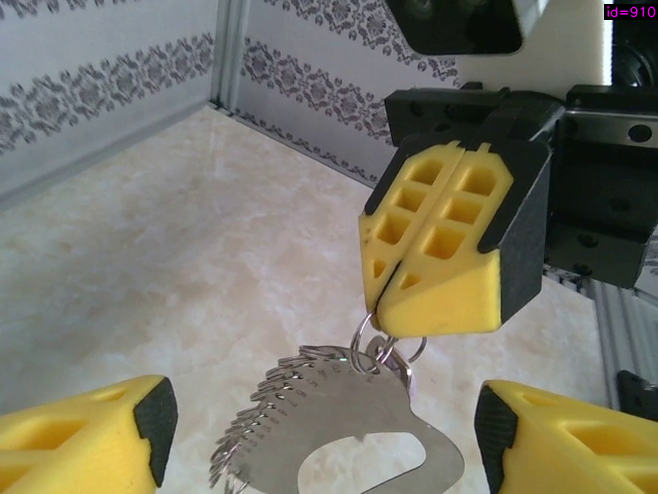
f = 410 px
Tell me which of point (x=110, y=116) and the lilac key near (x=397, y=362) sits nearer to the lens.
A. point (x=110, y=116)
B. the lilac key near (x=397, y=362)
B.
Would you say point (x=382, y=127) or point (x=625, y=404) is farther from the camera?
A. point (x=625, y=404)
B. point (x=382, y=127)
B.
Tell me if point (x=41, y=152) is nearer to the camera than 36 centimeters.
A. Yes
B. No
B.
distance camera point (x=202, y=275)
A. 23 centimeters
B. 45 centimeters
B.
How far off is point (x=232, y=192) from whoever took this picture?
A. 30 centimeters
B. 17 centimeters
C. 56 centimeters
C.
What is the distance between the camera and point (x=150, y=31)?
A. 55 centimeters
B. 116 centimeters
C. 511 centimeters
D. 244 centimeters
A.
